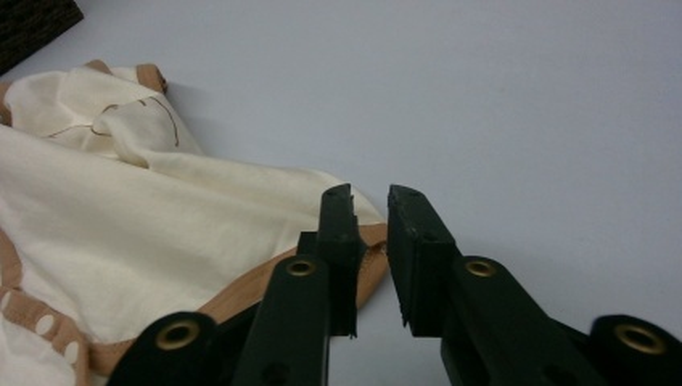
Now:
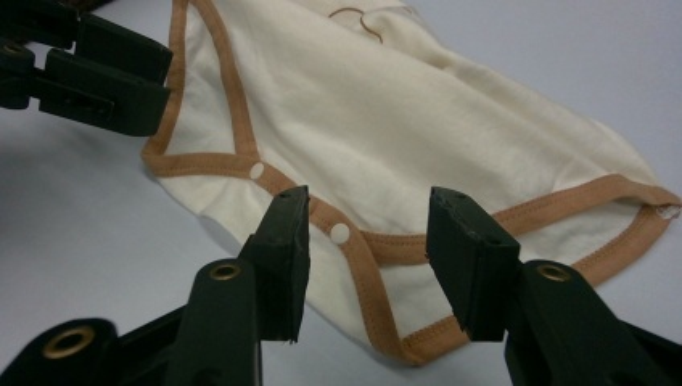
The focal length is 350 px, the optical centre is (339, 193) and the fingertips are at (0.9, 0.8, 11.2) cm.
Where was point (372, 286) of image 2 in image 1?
out of view
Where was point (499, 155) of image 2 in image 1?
[206, 237]
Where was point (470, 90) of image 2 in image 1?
[166, 182]
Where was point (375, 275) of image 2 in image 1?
out of view
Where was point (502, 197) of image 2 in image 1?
[218, 277]
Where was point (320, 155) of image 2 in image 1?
[58, 271]
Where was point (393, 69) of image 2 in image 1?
[90, 179]
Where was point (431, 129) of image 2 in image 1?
[137, 227]
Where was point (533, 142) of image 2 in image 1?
[241, 214]
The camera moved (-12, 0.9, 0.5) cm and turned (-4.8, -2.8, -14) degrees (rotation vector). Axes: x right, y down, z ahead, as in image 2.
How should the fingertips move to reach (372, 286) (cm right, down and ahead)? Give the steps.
Match in image 1: out of view, so can't triangulate
Depth ≈ 13.9 cm
Right of the camera = (x - centre x) * depth / focal length = (372 - 339) * 13.9 / 350 = 1.3 cm
Down from the camera = (y - centre y) * depth / focal length = (286 - 193) * 13.9 / 350 = 3.7 cm
From the fingertips = (right, down, depth) - fingertips = (1.3, 3.7, 13.9) - (0.9, 0.8, 11.2) = (0.4, 2.9, 2.7) cm
Between the fingers? no
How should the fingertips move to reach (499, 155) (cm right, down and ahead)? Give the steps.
Match in image 1: (206, 237)
Lens distortion: small
Corrected for the turn = (206, 237) rotated by (4.8, 2.8, 14) degrees = (222, 177)
Parallax in x = 222 - 499 = -277 px
Pixels from centre = 222 - 339 = -117 px
Depth = (focal length * move right - pixels from centre * move ahead) / parallax = (350 * (-12) - (-117) * 0.5) / (-277) = (-4200 - (-58.5)) / (-277) = -4141.5 / (-277) = 15.0 cm
Right of the camera = (x - centre x) * depth / focal length = (499 - 339) * 15.0 / 350 = 6.9 cm
Down from the camera = (y - centre y) * depth / focal length = (155 - 193) * 15.0 / 350 = -1.6 cm
From the fingertips = (right, down, depth) - fingertips = (6.9, -1.6, 15.0) - (0.9, 0.8, 11.2) = (6.0, -2.4, 3.8) cm
Between the fingers? no
